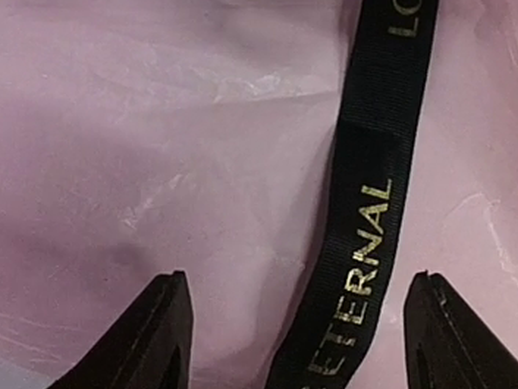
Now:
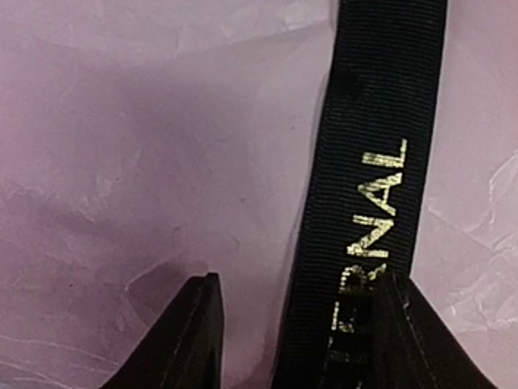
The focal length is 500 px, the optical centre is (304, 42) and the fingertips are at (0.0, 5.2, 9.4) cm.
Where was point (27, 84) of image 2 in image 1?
[83, 111]
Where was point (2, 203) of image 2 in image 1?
[50, 207]
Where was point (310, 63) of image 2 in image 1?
[318, 122]
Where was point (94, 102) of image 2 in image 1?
[142, 132]
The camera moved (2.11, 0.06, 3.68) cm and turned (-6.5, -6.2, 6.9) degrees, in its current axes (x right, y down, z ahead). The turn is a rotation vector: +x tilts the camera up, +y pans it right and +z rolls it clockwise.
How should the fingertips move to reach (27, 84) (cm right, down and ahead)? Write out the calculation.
In image 1: (83, 111)
Lens distortion: too large to triangulate
Estimated depth ≈ 11.5 cm
Right of the camera ≈ -7.1 cm
Down from the camera ≈ 1.1 cm
From the fingertips = (right, down, depth) - fingertips = (-7.1, 1.1, 11.5) - (0.0, 5.2, 9.4) = (-7.1, -4.1, 2.1) cm
Between the fingers? no
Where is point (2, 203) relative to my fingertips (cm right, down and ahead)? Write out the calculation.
In image 1: (50, 207)
Lens distortion: too large to triangulate
Estimated depth ≈ 10.6 cm
Right of the camera ≈ -7.6 cm
Down from the camera ≈ 4.1 cm
From the fingertips = (right, down, depth) - fingertips = (-7.6, 4.1, 10.6) - (0.0, 5.2, 9.4) = (-7.6, -1.1, 1.2) cm
Between the fingers? no
